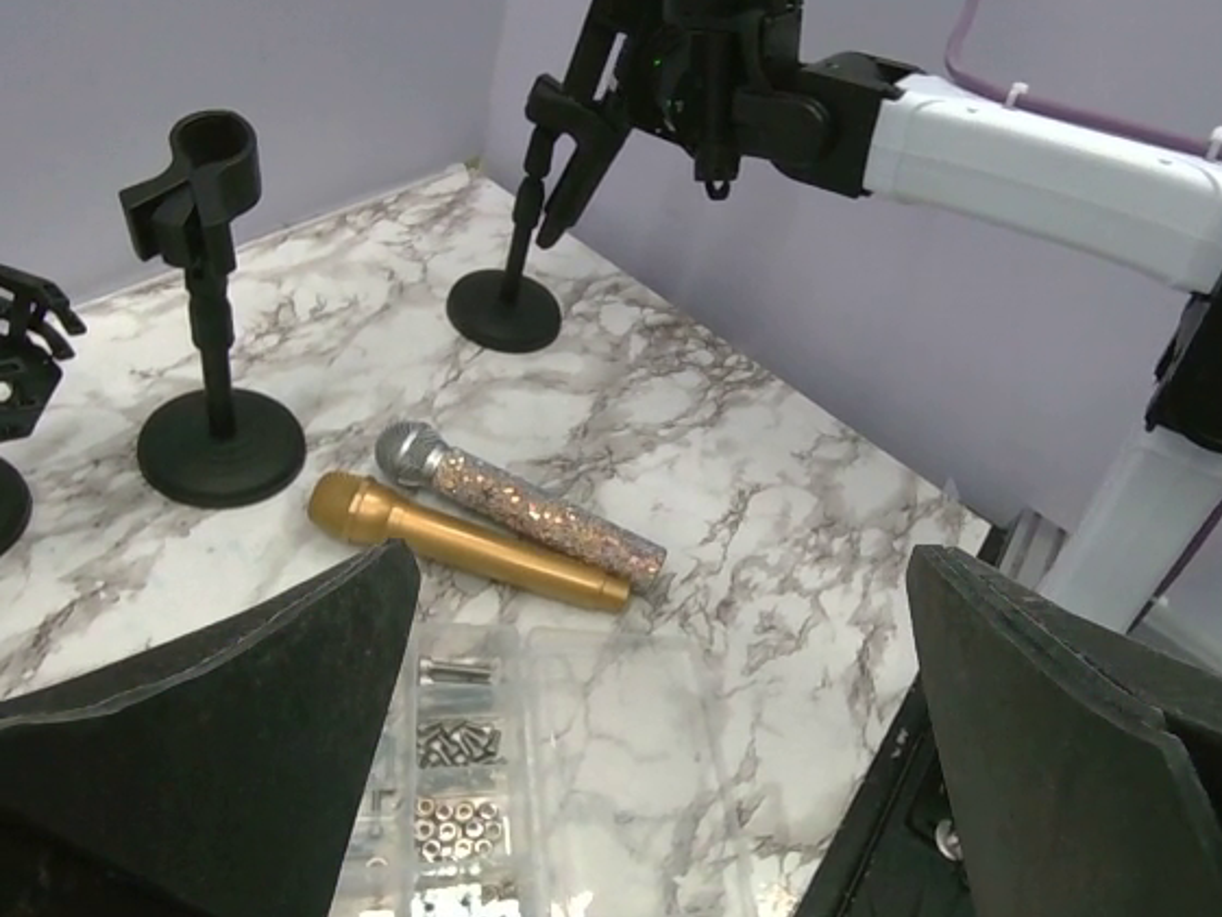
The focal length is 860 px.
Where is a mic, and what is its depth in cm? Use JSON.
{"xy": [414, 456], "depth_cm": 63.4}
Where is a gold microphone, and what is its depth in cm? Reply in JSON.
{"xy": [360, 510], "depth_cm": 58.8}
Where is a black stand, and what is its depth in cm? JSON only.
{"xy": [221, 449], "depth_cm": 61.1}
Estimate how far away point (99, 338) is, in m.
0.661
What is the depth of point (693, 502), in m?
0.755
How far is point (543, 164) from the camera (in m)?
0.718
